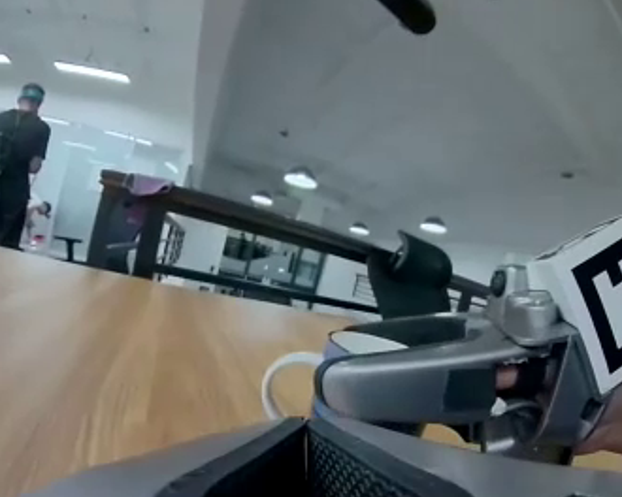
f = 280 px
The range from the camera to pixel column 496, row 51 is 227.2 centimetres.
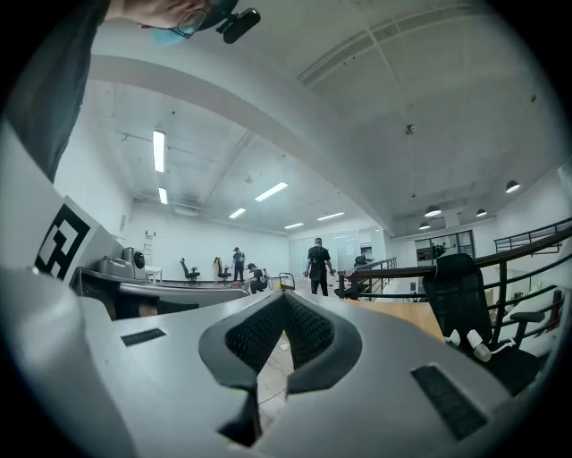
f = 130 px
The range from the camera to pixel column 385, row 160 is 263.5 centimetres.
